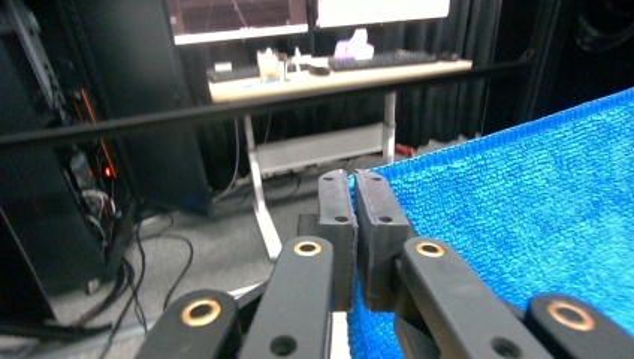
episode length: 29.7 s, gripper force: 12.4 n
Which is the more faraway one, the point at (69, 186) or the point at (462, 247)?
The point at (69, 186)
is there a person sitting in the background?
no, there's nobody sitting there.
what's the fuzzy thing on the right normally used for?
drying or wiping things
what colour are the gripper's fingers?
dark grey
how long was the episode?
the episode was 29.7 s long.
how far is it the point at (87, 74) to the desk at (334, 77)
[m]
1.15 m
